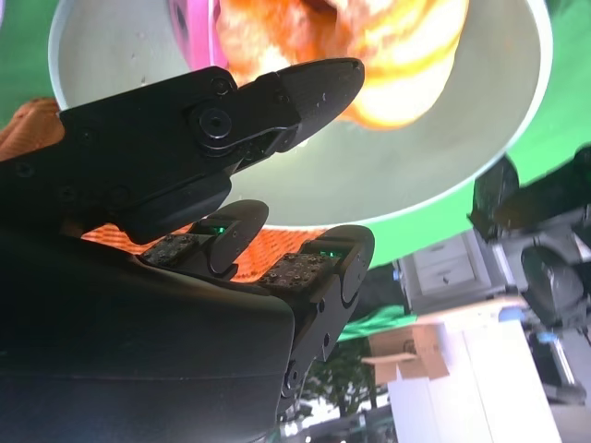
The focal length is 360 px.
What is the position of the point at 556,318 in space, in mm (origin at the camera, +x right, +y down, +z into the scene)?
(132, 51, 182)

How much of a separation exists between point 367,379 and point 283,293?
14.390 ft

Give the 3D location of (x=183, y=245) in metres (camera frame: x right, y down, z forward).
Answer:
(-0.038, 0.008, 0.118)

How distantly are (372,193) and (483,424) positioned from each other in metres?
2.37

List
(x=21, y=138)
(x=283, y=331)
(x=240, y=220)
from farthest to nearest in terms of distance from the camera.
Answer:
1. (x=21, y=138)
2. (x=240, y=220)
3. (x=283, y=331)

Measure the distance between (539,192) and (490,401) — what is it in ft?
7.60

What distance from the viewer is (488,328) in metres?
2.08

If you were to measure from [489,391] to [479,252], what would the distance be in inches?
32.63

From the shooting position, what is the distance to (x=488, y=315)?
6.305 feet

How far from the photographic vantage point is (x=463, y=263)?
1.97 m

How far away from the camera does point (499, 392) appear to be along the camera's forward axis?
2.00 m

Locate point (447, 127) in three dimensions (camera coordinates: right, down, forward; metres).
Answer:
(0.090, -0.057, 0.219)

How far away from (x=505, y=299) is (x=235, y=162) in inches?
77.41

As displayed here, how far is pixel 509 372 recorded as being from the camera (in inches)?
77.74

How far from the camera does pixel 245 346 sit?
0.07m

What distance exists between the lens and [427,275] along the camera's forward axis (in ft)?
6.88

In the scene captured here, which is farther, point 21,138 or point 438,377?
point 438,377

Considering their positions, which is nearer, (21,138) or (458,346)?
(21,138)

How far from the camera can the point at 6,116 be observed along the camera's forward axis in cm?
24.5

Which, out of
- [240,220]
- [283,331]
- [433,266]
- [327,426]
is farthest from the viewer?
[327,426]

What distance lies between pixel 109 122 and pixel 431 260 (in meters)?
2.19

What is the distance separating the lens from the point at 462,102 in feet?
0.68

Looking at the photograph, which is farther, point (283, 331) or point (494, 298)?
point (494, 298)
